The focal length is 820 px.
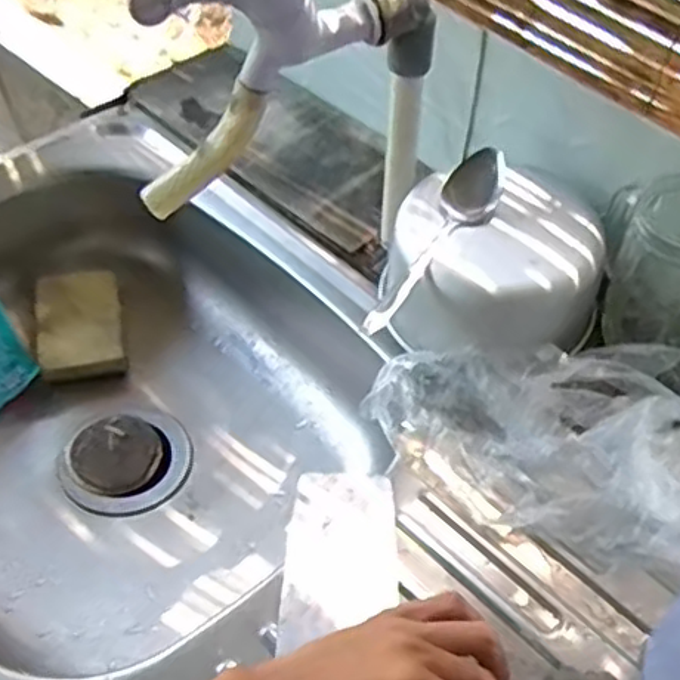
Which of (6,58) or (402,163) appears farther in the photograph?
(6,58)

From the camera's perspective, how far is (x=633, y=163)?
0.584 m

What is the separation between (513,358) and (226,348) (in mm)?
307

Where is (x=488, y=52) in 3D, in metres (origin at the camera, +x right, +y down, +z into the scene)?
(0.114, -0.217, 0.651)

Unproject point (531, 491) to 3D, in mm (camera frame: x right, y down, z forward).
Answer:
(126, 100, 529)

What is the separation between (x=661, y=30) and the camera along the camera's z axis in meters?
0.681

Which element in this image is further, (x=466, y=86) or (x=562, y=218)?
(x=466, y=86)

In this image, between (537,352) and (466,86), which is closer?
(537,352)

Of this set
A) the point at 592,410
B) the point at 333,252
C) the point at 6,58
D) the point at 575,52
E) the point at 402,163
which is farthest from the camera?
the point at 6,58

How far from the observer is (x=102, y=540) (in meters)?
0.658

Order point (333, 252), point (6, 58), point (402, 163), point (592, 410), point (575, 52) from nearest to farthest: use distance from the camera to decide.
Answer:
point (592, 410) < point (402, 163) < point (333, 252) < point (575, 52) < point (6, 58)

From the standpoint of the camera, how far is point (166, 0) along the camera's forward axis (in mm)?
448

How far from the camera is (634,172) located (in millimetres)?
585

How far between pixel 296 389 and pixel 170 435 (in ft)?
0.384

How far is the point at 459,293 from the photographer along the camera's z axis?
563 millimetres

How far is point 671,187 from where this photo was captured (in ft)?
1.842

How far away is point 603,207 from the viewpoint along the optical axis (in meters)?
0.608

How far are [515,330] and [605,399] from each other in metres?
0.078

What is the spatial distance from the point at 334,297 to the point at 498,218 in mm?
148

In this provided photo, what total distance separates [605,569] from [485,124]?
36.6 centimetres

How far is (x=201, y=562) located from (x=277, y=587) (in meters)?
0.155

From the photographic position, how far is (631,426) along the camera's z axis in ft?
1.696

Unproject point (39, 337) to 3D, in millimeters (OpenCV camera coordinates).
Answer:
(-259, 0, 744)
